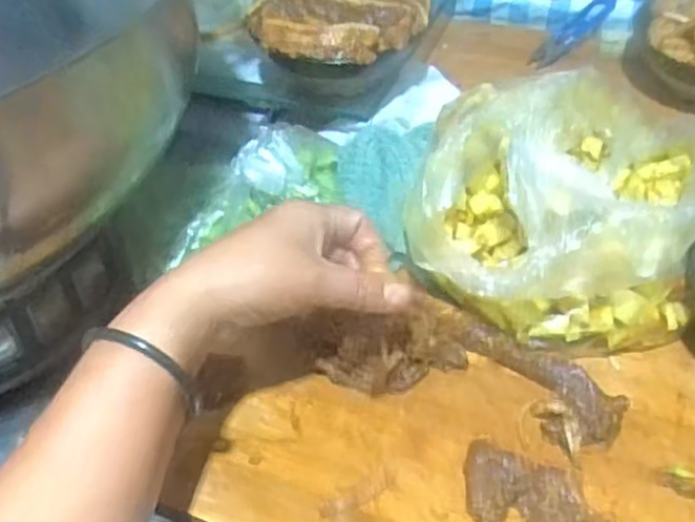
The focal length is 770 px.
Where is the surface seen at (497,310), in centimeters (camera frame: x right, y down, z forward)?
(8.5, 2.8, 44.1)

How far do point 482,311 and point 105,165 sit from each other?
0.735 feet

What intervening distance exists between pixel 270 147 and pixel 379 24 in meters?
0.117

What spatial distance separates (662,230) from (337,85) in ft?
0.863

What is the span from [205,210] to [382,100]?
7.61 inches

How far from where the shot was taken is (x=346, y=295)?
14.16 inches

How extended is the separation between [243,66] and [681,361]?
1.306 feet

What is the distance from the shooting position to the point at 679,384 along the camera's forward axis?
427 millimetres

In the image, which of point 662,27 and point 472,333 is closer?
point 472,333

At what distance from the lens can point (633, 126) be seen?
52.6 cm

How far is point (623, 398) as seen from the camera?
1.348 ft

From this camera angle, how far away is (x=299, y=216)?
371 millimetres

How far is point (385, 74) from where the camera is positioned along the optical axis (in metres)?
0.605

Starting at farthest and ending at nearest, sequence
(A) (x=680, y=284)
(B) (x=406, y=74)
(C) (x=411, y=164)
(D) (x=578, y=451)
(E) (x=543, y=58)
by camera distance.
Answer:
1. (E) (x=543, y=58)
2. (B) (x=406, y=74)
3. (C) (x=411, y=164)
4. (A) (x=680, y=284)
5. (D) (x=578, y=451)

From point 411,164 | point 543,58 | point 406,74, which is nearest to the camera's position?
point 411,164

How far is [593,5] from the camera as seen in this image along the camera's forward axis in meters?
0.721

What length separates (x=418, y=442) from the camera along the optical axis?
1.333 feet

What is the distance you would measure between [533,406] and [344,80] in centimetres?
28.4

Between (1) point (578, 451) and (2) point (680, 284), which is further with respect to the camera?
(2) point (680, 284)

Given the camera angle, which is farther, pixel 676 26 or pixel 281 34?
pixel 676 26

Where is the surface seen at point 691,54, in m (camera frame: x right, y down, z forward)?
(0.269, -0.162, 0.607)

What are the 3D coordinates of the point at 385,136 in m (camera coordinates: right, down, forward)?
(0.026, -0.086, 0.528)

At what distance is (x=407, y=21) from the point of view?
0.533 m
